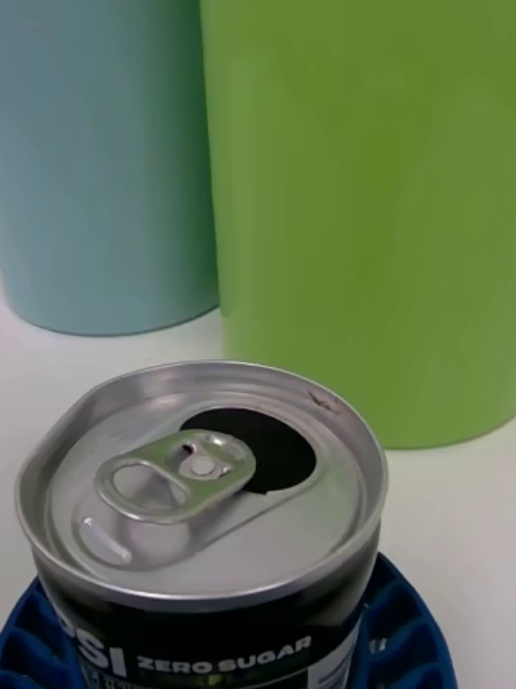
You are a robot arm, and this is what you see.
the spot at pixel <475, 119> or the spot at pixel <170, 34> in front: The spot at pixel <475, 119>.
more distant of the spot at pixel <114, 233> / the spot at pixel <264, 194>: The spot at pixel <114, 233>.
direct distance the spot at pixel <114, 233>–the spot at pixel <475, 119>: 6.6 inches.
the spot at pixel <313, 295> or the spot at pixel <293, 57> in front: The spot at pixel <293, 57>.
